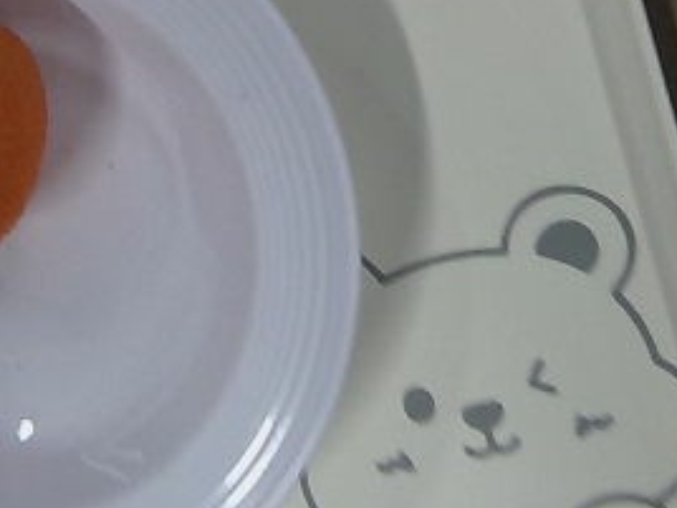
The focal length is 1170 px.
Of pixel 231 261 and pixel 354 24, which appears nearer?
pixel 354 24

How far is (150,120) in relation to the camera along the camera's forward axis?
1.134 feet

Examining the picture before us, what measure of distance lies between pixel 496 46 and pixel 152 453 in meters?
0.160

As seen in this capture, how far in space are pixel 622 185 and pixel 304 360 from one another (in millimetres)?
102

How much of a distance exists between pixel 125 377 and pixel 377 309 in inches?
3.23

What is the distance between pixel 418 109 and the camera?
325 millimetres

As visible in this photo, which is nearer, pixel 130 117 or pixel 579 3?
pixel 579 3

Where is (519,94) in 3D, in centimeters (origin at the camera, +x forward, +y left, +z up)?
(31.7, -4.9, 4.3)

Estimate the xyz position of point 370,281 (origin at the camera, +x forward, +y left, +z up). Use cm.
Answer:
(33.9, -0.9, -0.8)

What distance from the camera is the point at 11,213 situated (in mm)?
319

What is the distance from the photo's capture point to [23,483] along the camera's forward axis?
377 millimetres

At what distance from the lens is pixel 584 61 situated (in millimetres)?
311

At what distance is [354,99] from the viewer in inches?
12.95

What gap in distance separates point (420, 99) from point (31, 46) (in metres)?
0.119

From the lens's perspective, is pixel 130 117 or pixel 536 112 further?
pixel 130 117

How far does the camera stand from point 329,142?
0.328 meters

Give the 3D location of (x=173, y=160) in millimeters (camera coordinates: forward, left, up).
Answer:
(346, 49, 28)

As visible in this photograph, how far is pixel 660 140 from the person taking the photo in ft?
1.017

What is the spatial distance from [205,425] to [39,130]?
3.99 inches

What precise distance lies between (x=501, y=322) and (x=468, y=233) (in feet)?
0.086

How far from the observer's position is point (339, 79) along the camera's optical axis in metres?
0.329
